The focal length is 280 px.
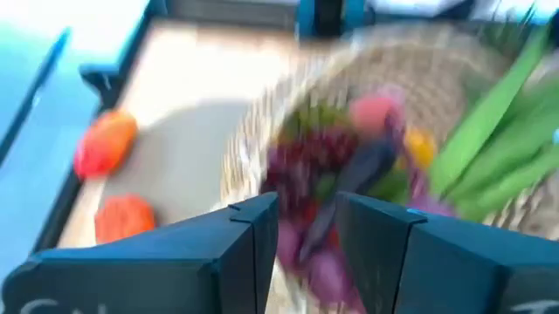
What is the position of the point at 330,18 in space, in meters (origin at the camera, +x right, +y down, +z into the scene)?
(0.087, -0.251, 0.502)

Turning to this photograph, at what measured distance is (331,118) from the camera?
321mm

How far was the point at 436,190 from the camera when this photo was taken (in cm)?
27.0

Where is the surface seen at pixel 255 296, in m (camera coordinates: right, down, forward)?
(-0.007, 0.035, 0.072)

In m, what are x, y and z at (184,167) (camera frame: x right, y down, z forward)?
(-0.160, 0.013, 0.467)

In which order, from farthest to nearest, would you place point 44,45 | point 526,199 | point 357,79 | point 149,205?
point 44,45 → point 149,205 → point 357,79 → point 526,199

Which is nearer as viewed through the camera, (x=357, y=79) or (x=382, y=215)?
(x=382, y=215)

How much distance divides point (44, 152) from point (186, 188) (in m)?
0.283

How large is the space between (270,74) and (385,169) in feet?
1.012

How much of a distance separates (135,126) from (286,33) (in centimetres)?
32.8

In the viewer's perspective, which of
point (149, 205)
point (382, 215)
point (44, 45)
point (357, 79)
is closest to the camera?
point (382, 215)

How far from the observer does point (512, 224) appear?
25.9cm

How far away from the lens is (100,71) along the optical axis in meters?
0.517

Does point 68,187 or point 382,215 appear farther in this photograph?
point 68,187

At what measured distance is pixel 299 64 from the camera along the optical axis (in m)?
0.521

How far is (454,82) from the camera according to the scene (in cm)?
30.7

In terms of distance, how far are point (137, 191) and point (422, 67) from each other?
1.459 ft

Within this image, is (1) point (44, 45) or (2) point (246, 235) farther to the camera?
(1) point (44, 45)

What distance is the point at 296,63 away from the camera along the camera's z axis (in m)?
0.523

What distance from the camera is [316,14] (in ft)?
1.650

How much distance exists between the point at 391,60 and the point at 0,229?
63.4cm

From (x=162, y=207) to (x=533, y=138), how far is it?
0.462 metres

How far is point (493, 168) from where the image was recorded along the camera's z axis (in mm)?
251
